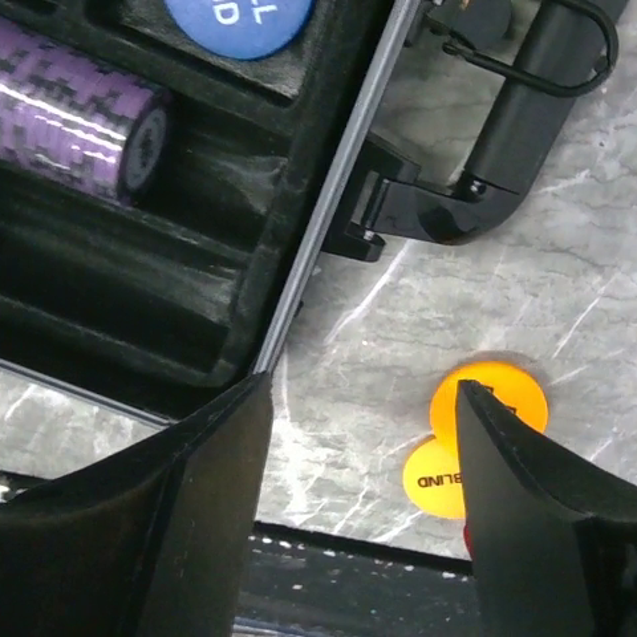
To get my fingers lined up with the blue disc at 246,29, which way and how far do I move sideways in cm? No need to be exact. Reply in plain English. I'd say 4 cm to the left.
Forward gap along the tool axis between gripper tips and the yellow disc at 433,478 in cm? No need to be exact. Reply in plain English. 3 cm in the pointing direction.
Determine the left-right offset of the yellow disc at 433,478 from the fingertips. In cm, please. No need to be exact. Reply in plain English. Looks like 3 cm to the right.
How much more must the gripper move forward for its fingers to be level with the blue disc at 246,29 in cm? No need to be exact. Reply in plain English. 10 cm forward.
